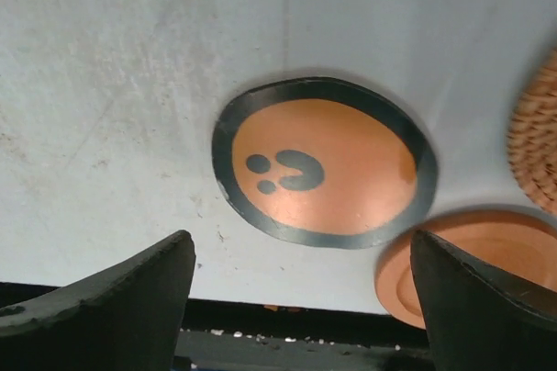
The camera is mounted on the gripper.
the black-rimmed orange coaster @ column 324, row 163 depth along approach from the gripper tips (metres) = 0.024
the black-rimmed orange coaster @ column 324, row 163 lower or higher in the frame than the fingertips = higher
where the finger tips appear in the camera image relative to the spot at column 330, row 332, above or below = above
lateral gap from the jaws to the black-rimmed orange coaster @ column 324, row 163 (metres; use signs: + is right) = +0.009
